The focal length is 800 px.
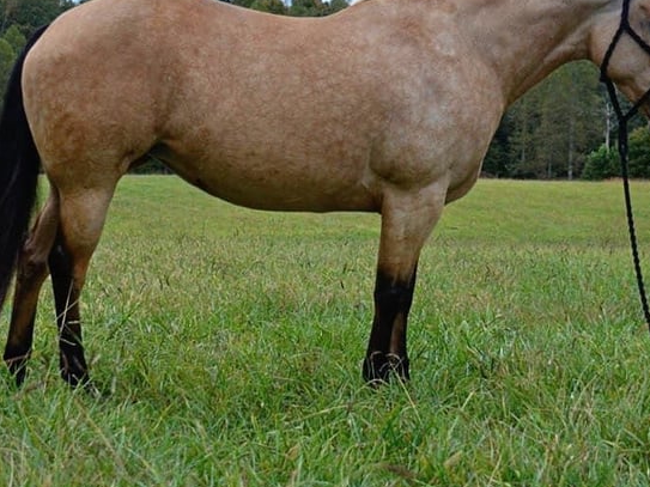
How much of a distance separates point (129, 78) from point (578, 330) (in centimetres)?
380

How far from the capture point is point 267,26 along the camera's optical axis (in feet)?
14.5

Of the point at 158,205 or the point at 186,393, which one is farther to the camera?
the point at 158,205

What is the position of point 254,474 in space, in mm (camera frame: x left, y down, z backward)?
(257, 838, -2945)

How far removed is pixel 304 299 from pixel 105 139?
286 cm

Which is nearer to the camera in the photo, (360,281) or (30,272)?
(30,272)

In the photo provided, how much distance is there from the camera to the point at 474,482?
10.3ft

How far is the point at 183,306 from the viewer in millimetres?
5993

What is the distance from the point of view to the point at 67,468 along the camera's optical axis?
294 centimetres

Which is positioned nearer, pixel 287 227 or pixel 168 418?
pixel 168 418

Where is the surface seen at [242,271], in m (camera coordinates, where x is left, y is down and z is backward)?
(0.84, 0.28, -8.11)

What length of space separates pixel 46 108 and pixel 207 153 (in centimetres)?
87

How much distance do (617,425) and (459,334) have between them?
1.68 metres

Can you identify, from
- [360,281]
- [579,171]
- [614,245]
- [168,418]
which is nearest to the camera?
[168,418]

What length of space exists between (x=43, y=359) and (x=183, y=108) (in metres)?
1.80

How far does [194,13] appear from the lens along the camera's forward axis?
14.1 feet

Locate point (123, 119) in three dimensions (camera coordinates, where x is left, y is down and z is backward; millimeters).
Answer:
(1043, -646, -4124)

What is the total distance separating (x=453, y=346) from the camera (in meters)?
5.12

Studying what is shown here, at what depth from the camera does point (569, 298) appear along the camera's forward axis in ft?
25.4

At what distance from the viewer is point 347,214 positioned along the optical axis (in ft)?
74.2

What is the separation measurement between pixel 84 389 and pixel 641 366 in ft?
10.3

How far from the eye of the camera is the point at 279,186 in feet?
14.7

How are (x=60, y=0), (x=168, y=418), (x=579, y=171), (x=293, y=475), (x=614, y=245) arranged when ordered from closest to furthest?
1. (x=293, y=475)
2. (x=168, y=418)
3. (x=614, y=245)
4. (x=60, y=0)
5. (x=579, y=171)
